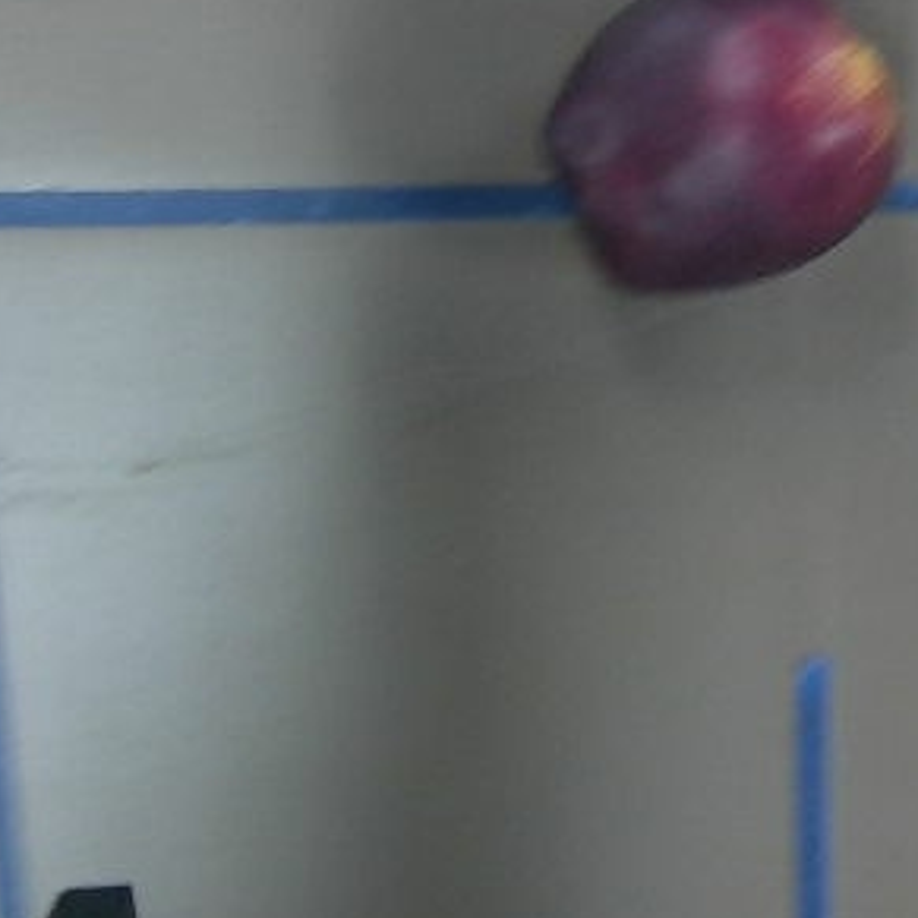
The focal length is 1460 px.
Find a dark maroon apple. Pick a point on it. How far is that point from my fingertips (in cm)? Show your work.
Where the fingertips would meet: at (576, 912), depth ≈ 16.0 cm
Dark maroon apple: at (723, 130), depth ≈ 37.2 cm
Forward = object depth - fingertip depth = 37.2 - 16.0 = 21.2 cm
Right of the fingertips ≈ 5.4 cm
Down from the fingertips ≈ -12.3 cm
Straight-line distance = √(forward² + right² + down²) = √(21.2² + 5.4² + (-12.3)²) = 25.1 cm
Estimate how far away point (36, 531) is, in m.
0.445
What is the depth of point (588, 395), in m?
0.442
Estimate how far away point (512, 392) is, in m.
0.441
